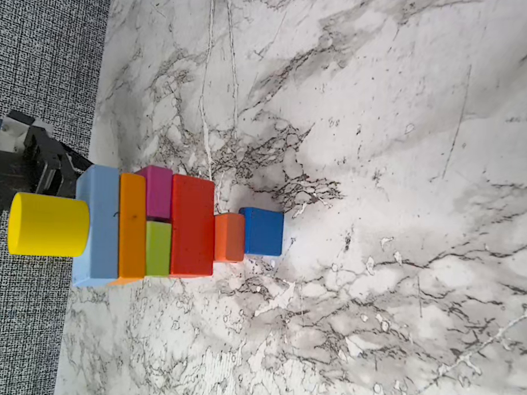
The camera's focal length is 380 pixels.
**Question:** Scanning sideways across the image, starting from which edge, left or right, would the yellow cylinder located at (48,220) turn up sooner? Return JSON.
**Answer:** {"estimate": "left"}

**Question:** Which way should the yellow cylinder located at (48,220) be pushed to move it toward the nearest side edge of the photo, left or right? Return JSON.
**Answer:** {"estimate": "left"}

